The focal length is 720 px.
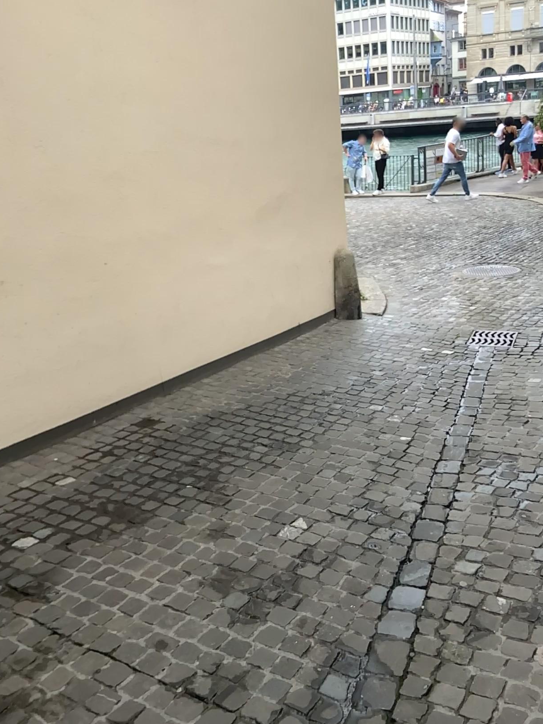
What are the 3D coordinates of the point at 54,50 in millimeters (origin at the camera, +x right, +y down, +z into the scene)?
(-1219, -1747, 4006)

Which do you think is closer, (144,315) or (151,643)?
(151,643)

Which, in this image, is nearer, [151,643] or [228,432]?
[151,643]

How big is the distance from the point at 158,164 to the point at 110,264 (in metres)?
0.77

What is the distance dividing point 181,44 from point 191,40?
11 centimetres

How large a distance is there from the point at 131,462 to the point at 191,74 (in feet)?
8.86

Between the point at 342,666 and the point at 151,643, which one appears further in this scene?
the point at 151,643

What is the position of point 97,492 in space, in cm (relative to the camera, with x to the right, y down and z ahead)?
(-87, 65, 363)

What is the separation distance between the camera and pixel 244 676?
90.8 inches

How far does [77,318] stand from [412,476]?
7.26 ft

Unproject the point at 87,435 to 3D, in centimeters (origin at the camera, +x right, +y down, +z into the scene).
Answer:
(-111, 44, 438)

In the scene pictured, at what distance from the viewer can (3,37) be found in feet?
12.3

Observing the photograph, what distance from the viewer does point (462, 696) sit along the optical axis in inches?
85.1

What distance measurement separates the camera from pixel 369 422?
4416 millimetres

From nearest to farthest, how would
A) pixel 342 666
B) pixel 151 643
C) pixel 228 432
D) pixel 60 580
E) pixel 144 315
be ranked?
pixel 342 666 < pixel 151 643 < pixel 60 580 < pixel 228 432 < pixel 144 315

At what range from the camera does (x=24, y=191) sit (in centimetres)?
397

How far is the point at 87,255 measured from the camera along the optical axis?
4.42 meters

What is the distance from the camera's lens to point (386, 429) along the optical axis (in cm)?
431

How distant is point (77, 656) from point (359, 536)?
4.10 ft

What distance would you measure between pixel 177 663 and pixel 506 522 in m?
1.55

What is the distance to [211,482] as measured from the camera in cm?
371

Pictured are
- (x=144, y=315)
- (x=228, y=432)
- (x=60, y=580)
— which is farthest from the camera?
(x=144, y=315)

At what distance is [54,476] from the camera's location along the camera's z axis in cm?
384
